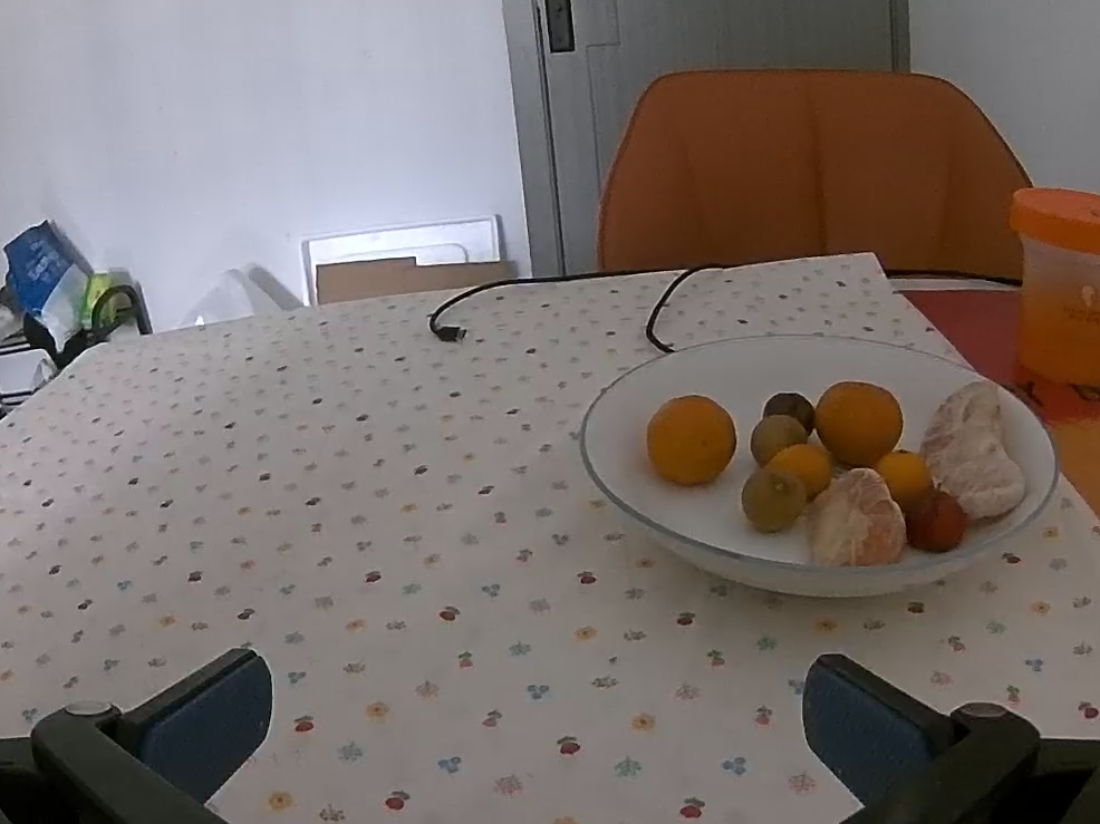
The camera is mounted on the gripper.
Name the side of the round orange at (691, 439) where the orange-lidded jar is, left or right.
Right.
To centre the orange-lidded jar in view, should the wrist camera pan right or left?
Right.
